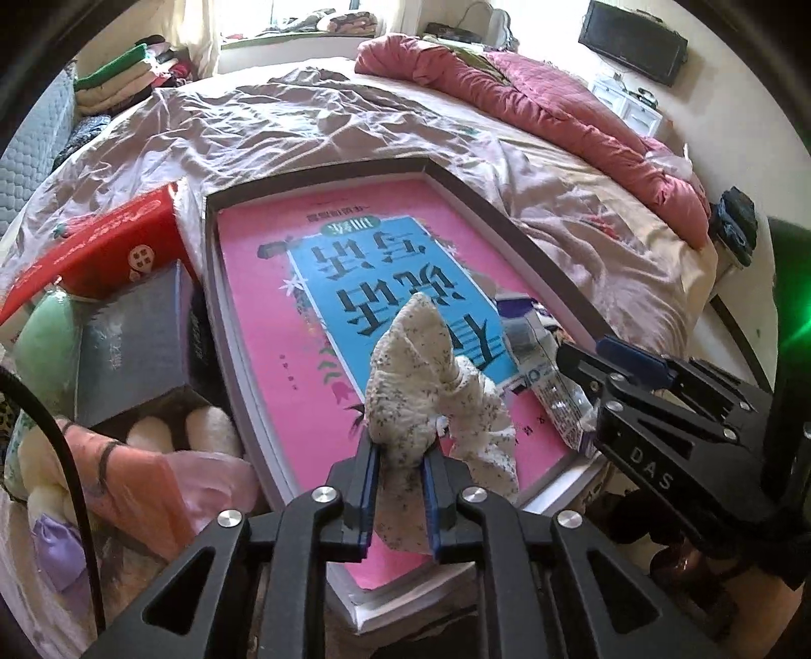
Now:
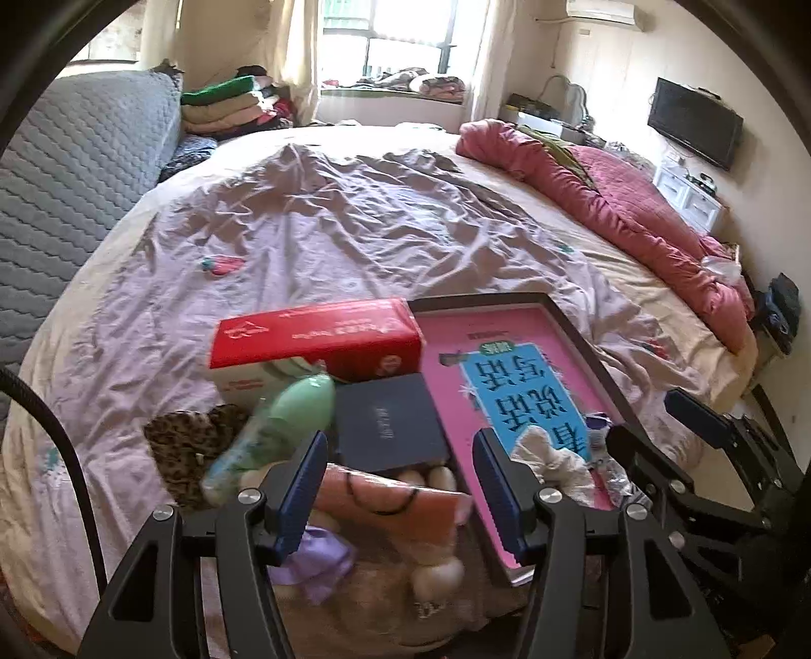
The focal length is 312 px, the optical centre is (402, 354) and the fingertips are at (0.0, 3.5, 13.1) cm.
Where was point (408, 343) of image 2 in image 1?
[155, 222]
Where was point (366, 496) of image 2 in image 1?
[77, 464]
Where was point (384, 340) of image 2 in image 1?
[128, 228]
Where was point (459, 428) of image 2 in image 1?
[272, 341]
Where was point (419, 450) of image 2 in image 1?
[147, 382]
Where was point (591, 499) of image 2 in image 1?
[512, 458]
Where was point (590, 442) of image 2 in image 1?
[512, 341]
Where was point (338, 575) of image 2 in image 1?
[88, 589]
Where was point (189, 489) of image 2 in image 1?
out of view
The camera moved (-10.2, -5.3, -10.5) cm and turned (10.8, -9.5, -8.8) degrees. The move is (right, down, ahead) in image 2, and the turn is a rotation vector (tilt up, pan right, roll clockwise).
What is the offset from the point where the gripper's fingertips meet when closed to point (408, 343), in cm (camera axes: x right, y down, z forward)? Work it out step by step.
In image 1: (155, 222)
Lens distortion: too large to triangulate
Depth: about 25.0 cm
Right of the camera = (x - centre x) * depth / focal length = (408 - 402) * 25.0 / 312 = 0.5 cm
Down from the camera = (y - centre y) * depth / focal length = (343 - 354) * 25.0 / 312 = -0.9 cm
Offset = (right, down, depth) - fingertips = (0.5, -0.9, 25.0) - (0.0, 3.5, 13.1) = (0.5, -4.4, 11.9) cm
Would the fingertips close on that exact spot? no
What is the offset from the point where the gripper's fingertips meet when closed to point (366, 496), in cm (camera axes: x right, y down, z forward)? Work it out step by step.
In image 1: (77, 464)
Lens distortion: too large to triangulate
Depth: about 17.7 cm
Right of the camera: about -2.2 cm
Down from the camera: about 8.8 cm
Offset = (right, down, depth) - fingertips = (-2.2, 8.8, 17.7) - (0.0, 3.5, 13.1) = (-2.2, 5.3, 4.6) cm
Would the fingertips close on that exact spot? no
